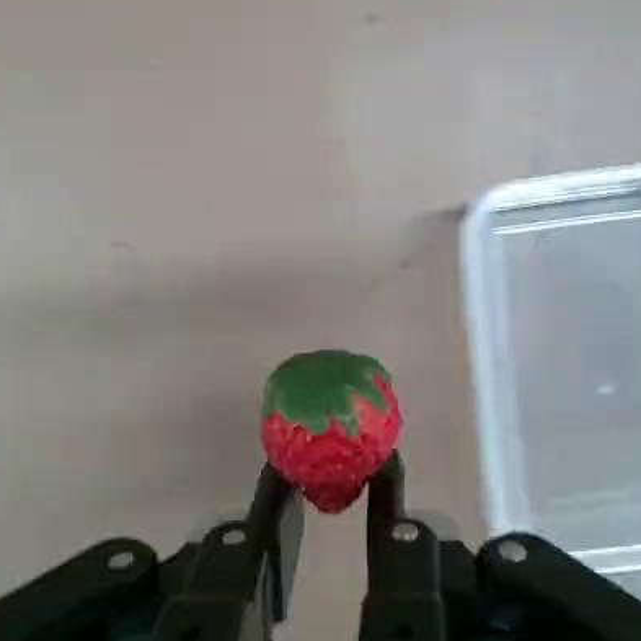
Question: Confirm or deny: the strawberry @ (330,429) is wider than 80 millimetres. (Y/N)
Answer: N.

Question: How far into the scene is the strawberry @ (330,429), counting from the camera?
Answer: Approximately 133 millimetres.

